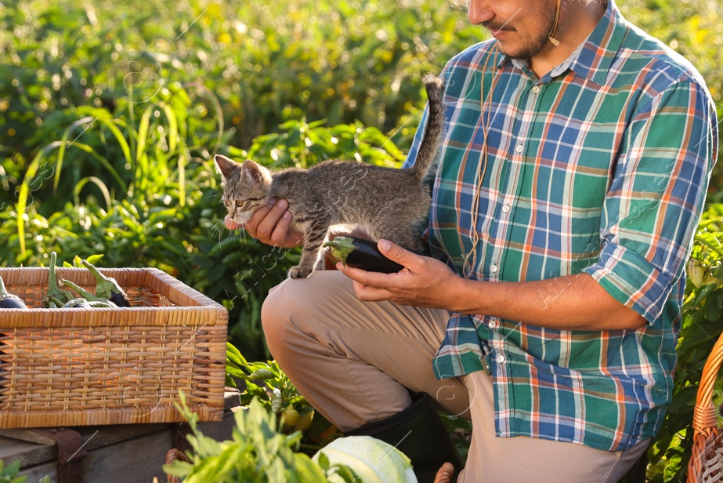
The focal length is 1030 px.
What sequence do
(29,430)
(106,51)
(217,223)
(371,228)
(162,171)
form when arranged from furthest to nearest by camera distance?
1. (106,51)
2. (162,171)
3. (217,223)
4. (371,228)
5. (29,430)

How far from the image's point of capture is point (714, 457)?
2737mm

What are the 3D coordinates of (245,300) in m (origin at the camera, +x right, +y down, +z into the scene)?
(-0.46, 0.23, 4.07)

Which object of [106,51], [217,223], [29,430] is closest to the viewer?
[29,430]

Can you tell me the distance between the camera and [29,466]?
8.30ft

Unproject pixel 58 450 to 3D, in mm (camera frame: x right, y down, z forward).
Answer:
(-767, 528, 2578)

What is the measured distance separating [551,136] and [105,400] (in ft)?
4.65

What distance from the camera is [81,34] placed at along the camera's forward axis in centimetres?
591

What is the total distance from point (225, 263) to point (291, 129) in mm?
867

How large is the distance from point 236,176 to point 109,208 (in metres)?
1.79

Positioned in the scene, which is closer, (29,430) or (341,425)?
(29,430)

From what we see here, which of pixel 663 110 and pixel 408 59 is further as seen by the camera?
pixel 408 59

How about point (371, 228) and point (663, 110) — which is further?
point (371, 228)

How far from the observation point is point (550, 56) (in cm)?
297

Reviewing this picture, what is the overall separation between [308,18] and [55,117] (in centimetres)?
218

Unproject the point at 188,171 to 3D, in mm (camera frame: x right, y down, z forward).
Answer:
(-811, -328, 4798)

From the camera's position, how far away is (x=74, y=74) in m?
5.59

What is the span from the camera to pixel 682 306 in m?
3.27

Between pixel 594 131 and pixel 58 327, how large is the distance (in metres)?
1.51

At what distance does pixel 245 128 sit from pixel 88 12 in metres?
1.51

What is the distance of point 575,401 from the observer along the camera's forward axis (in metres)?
2.86

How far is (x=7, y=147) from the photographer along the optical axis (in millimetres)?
5605

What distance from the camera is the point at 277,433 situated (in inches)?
71.6
